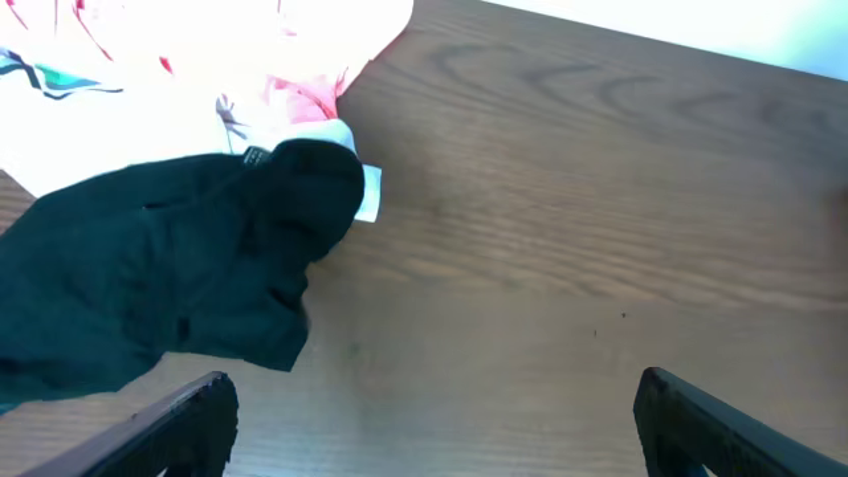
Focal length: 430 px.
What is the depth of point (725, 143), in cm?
53.1
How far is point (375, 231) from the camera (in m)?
0.396
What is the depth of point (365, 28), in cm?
45.2
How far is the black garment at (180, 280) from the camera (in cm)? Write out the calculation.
Physical size ~ 14.3 cm
Opposite edges: (166, 162), (189, 352)
Apparent size = sqrt((189 - 166)**2 + (352 - 162)**2) = 191 px
Distance = focal length * physical size / apparent size = 430 * 14.3 / 191 = 32.2 cm
